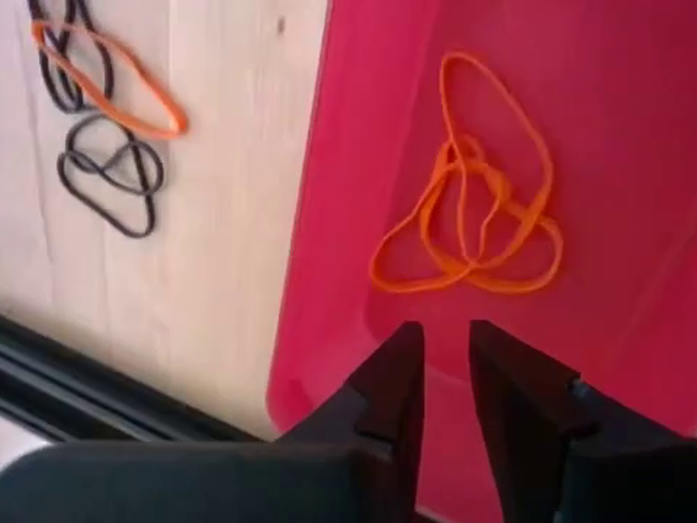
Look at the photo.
How far does the red basket at (657, 189) lie from the point of view of this shot (centimetres)? Number only. 16.4
In the end effector frame, what up/down move lines me up with the red basket at (657, 189) (centimetres)? Number only. Positive means up. 2.5
Looking at the image, how far left or right of the fingertips is the red basket at (657, 189) (centimetres)? Number only. Positive means right. 8.0
